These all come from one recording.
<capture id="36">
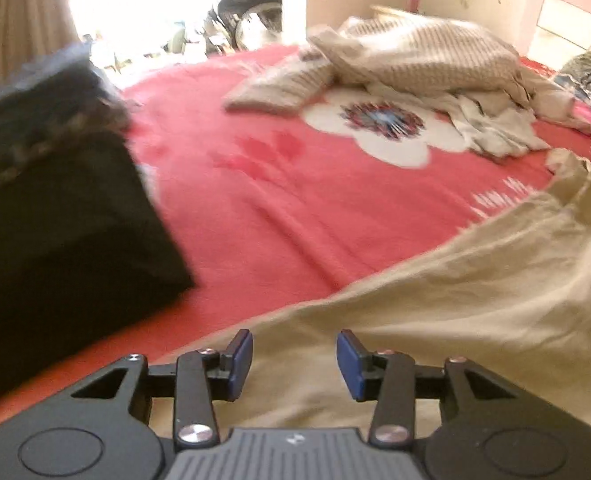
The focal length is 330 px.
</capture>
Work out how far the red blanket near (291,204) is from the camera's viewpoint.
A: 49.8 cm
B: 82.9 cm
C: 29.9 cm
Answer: C
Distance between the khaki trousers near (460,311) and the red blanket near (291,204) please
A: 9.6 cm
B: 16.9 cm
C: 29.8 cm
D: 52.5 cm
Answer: B
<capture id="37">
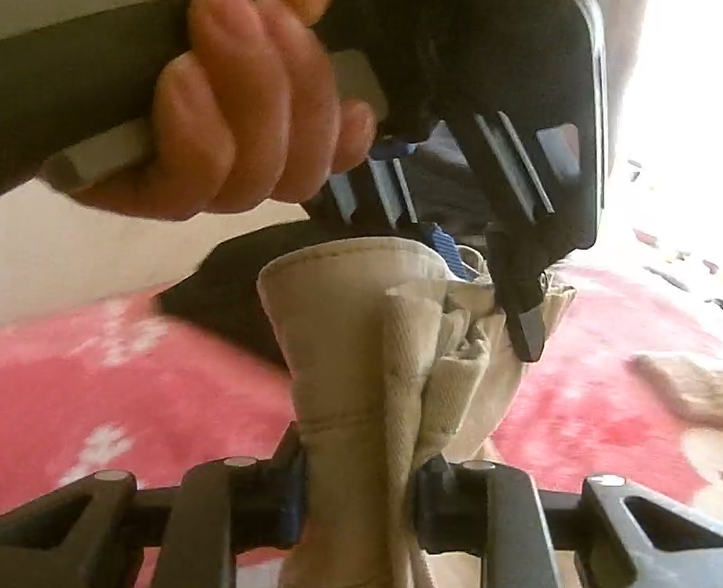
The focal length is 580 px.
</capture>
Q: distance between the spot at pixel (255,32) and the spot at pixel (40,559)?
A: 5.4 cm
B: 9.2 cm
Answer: B
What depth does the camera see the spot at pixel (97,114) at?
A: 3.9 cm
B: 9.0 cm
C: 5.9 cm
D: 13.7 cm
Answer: B
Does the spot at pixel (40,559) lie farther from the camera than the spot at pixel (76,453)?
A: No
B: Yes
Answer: A
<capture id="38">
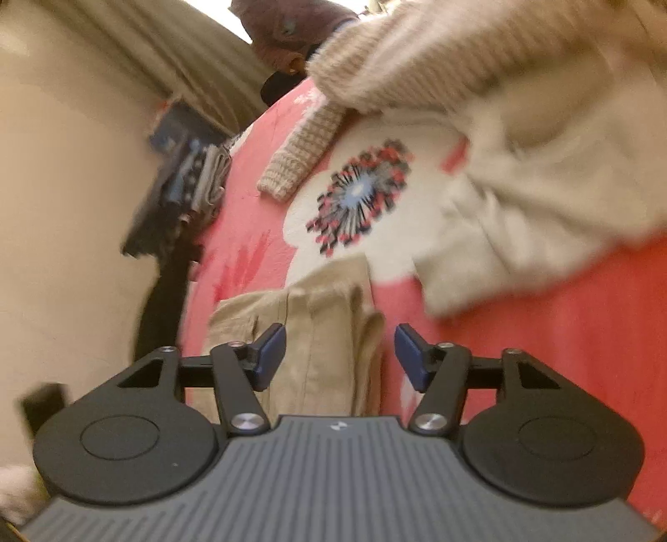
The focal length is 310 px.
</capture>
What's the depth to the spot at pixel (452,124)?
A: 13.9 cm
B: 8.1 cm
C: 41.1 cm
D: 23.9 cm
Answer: D
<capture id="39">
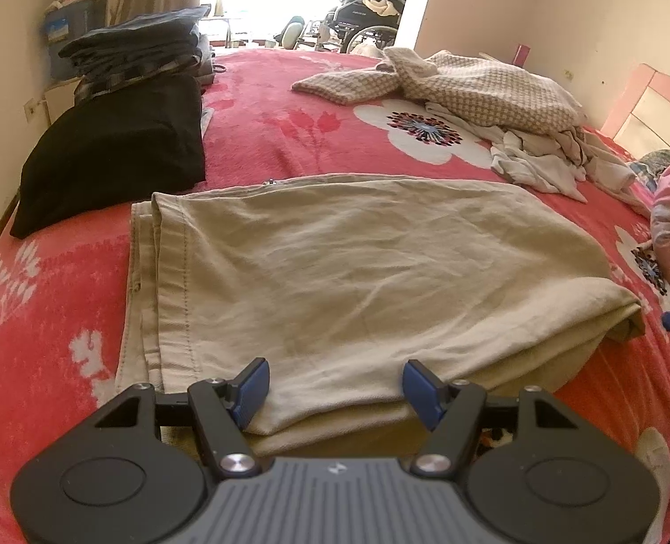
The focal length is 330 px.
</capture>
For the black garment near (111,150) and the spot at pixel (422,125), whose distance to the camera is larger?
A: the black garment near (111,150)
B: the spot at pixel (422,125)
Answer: B
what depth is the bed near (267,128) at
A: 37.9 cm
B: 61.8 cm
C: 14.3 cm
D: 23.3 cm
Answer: A
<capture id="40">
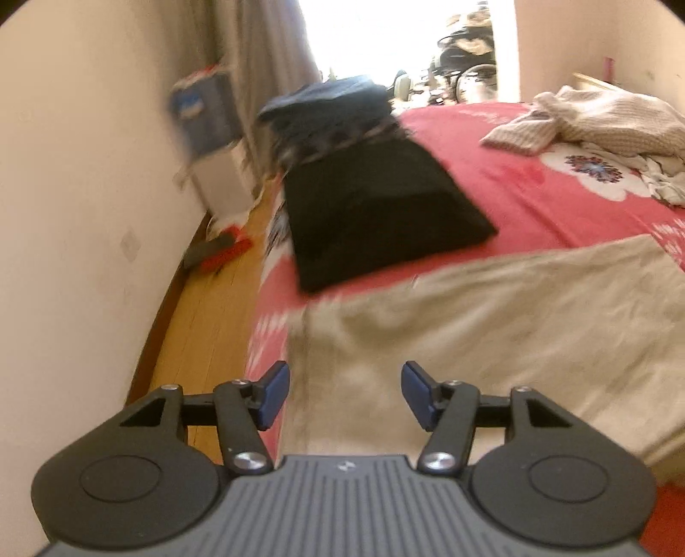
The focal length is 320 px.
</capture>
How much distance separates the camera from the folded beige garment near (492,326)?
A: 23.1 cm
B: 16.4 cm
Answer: A
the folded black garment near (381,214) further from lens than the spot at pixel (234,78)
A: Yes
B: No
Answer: B
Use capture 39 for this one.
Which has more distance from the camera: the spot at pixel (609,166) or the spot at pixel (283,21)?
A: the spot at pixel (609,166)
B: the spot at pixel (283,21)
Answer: B
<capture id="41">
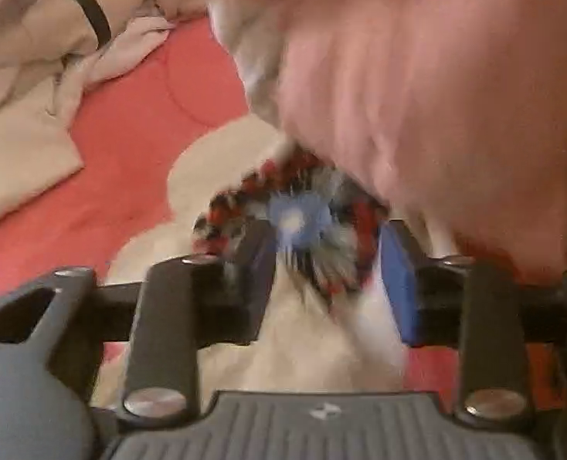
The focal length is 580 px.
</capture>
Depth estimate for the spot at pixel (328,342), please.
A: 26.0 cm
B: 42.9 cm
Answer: A
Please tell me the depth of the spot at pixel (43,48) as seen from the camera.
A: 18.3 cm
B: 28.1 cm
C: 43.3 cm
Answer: C
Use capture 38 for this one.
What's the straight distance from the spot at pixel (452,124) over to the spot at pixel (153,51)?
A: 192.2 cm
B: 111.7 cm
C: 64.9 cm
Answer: A
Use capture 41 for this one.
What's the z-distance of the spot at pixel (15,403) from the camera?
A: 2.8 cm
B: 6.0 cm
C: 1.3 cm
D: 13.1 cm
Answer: B
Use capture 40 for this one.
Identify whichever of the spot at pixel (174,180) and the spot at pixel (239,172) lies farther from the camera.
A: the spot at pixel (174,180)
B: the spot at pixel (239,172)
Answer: B
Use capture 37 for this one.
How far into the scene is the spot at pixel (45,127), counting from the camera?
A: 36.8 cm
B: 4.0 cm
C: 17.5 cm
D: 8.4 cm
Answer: D
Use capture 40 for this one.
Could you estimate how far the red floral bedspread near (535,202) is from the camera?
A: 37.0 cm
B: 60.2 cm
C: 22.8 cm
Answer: A
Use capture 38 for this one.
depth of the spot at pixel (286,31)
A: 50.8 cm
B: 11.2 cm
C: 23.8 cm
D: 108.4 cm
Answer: D
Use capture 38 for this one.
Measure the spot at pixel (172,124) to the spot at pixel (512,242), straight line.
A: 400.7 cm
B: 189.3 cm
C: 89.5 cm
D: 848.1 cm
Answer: B
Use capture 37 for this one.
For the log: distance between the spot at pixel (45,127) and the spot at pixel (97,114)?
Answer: 1.0 cm.
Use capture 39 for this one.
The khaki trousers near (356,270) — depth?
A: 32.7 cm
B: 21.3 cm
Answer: B
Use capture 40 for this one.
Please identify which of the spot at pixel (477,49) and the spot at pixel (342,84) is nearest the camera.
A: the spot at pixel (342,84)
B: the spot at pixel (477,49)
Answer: A
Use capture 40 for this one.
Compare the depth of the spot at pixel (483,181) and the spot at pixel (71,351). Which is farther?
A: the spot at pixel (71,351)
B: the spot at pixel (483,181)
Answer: A
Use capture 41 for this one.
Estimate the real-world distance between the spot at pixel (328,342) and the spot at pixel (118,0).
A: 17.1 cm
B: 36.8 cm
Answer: B
